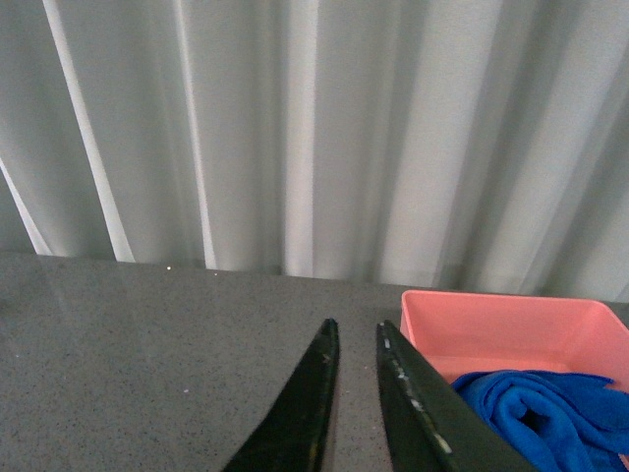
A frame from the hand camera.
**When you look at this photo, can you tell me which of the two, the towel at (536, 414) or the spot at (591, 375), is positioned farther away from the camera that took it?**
the spot at (591, 375)

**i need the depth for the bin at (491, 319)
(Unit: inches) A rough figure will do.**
19 inches

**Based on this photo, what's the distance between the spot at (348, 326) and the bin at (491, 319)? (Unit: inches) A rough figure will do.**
7 inches

